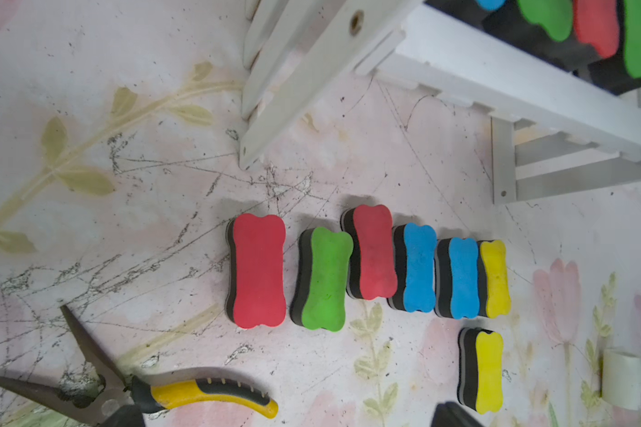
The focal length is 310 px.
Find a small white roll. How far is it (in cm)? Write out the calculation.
Location: (625, 379)
Edge pixels: (618, 406), (633, 354)
Apparent span = sqrt((633 - 618)**2 + (406 - 354)**2) = 54 px
True span ~ 6.5 cm
Distance from the camera = focal length * true span / apparent span = 310 * 6.5 / 54 = 37.3 cm
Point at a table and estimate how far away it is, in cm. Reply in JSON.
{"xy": [381, 373], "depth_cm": 26.8}
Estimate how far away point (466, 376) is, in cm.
29.8
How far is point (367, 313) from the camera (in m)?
0.266
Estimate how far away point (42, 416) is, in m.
0.172
